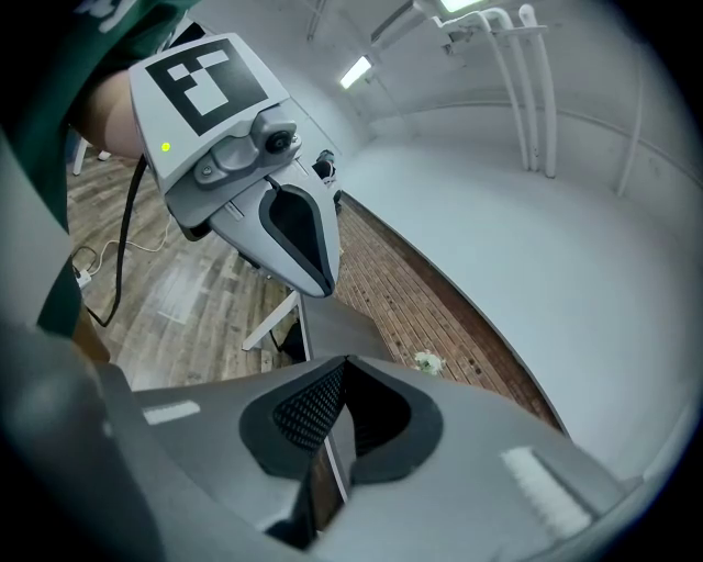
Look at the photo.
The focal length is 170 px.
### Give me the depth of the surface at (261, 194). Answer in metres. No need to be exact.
Approximately 0.10 m.

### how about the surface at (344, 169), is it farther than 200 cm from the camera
Yes

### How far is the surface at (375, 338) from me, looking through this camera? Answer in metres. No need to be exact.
Somewhere near 1.16 m.

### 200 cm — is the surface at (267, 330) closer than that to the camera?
Yes

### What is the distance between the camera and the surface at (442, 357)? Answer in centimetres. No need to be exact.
Somewhere near 96 cm.

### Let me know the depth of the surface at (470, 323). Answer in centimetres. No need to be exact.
Depth: 95 cm.

